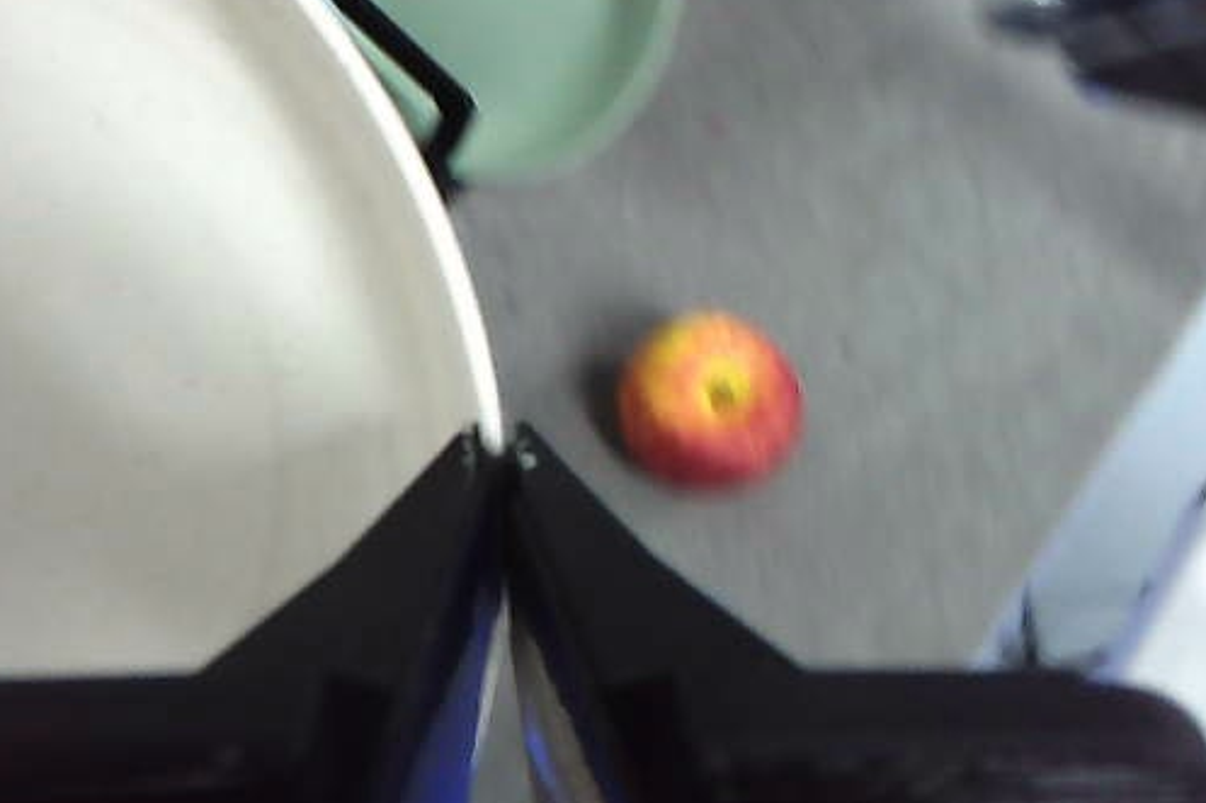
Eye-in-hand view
Input: i wonder if the apple at pixel <707, 389> is wider than 13 cm
Yes or no?
Output: No
Input: The apple at pixel <707, 389> is how far from the camera?
Output: ~42.9 cm
